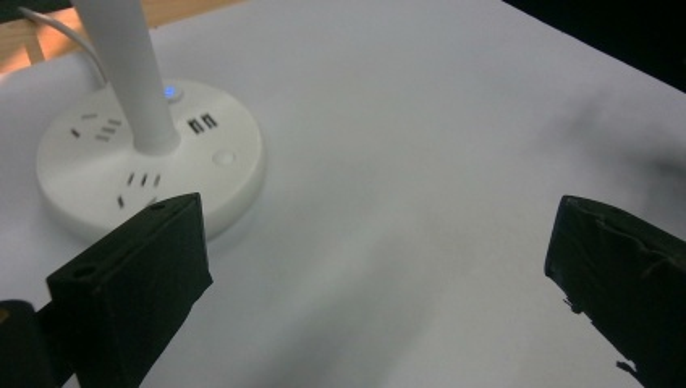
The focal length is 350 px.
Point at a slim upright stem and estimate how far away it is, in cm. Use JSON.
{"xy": [128, 73], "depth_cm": 15.1}
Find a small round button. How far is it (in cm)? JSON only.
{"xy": [224, 159], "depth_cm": 19.9}
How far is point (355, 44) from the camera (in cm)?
34.6
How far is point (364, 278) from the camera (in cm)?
20.4
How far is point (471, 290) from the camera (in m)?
0.212
